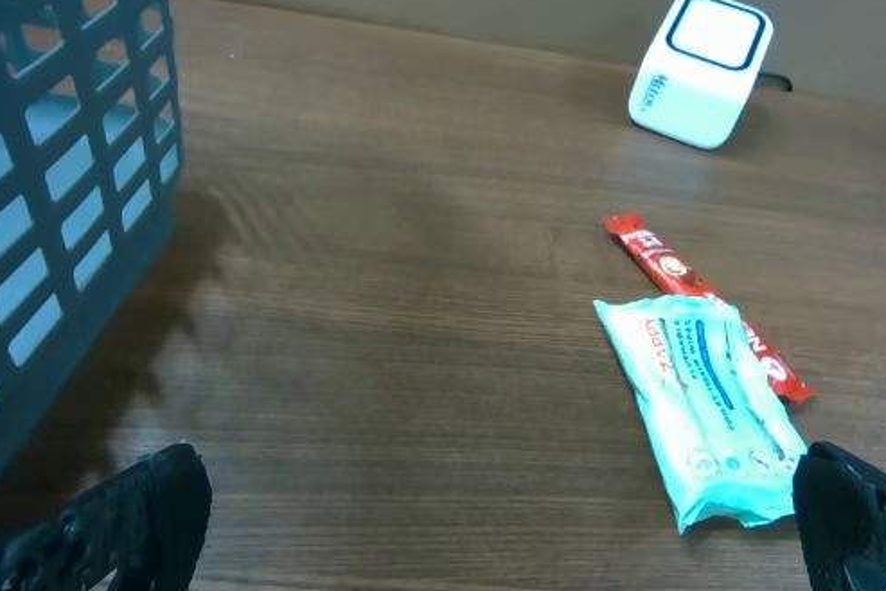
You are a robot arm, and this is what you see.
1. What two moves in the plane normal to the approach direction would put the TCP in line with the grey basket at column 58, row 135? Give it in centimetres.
14.9 cm to the left, 2.8 cm up
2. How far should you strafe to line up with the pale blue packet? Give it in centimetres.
9.6 cm to the right
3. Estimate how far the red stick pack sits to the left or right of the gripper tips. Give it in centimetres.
9.8 cm to the right
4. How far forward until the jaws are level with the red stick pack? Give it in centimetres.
24.3 cm
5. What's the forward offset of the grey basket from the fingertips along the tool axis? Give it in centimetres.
12.0 cm
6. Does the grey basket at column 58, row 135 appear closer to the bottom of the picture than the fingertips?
no
